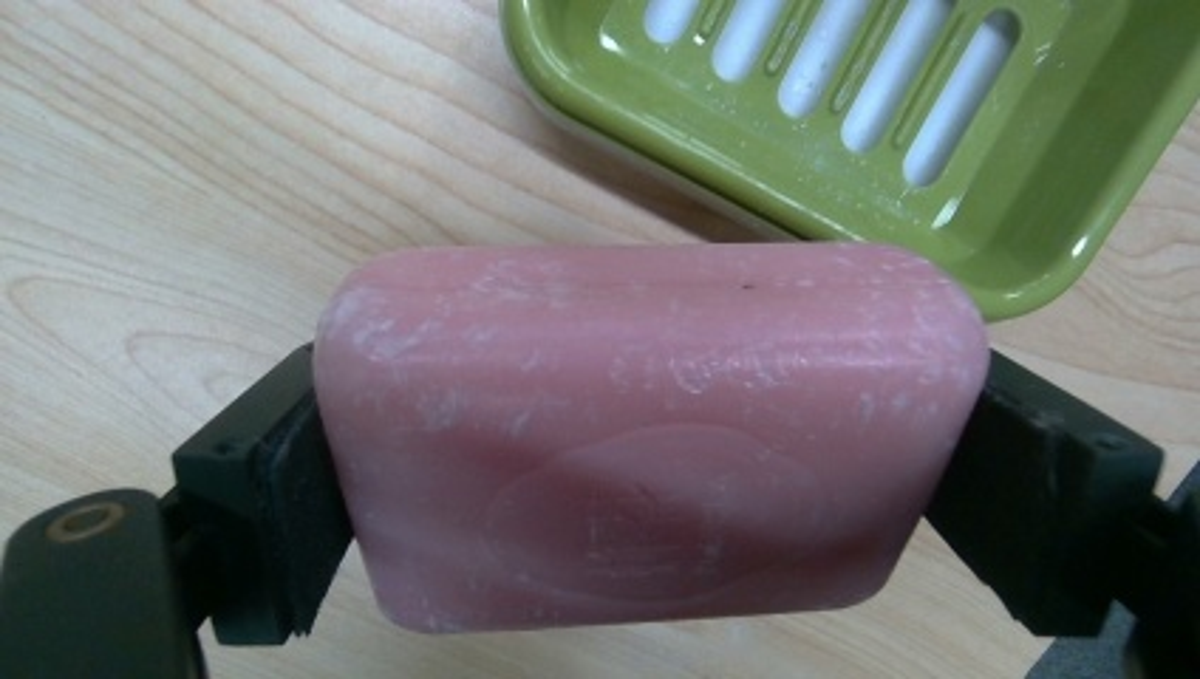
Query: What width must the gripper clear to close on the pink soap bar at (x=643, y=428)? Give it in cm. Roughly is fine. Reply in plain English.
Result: The real width of the pink soap bar at (x=643, y=428) is roughly 5 centimeters.
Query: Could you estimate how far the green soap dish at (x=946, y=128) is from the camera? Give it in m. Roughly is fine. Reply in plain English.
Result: The green soap dish at (x=946, y=128) is at a depth of 0.14 meters.
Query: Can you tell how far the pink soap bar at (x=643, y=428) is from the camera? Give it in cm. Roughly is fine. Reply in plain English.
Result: In this image, the depth of the pink soap bar at (x=643, y=428) is roughly 6 centimeters.
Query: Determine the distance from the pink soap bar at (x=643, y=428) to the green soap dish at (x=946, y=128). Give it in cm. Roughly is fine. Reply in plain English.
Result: The straight-line distance between the pink soap bar at (x=643, y=428) and the green soap dish at (x=946, y=128) is 13 centimeters.
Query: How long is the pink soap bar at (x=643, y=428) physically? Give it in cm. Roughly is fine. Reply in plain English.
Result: The object referred to as the pink soap bar at (x=643, y=428) is roughly 7 centimeters long.
